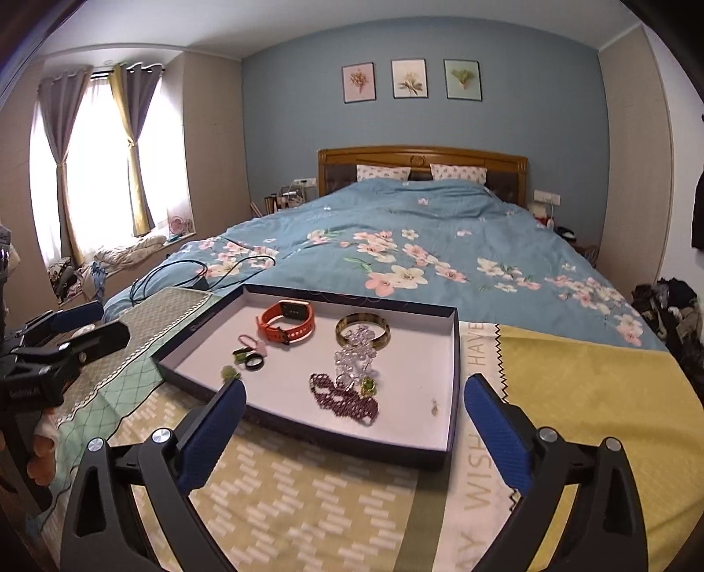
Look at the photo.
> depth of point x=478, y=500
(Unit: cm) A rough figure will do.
Approximately 13 cm
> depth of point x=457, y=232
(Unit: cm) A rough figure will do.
Approximately 105 cm
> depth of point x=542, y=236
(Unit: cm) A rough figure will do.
Approximately 100 cm
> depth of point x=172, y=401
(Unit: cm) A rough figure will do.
Approximately 22 cm
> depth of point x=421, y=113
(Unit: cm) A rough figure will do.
Approximately 178 cm
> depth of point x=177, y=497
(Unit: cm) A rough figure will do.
Approximately 4 cm
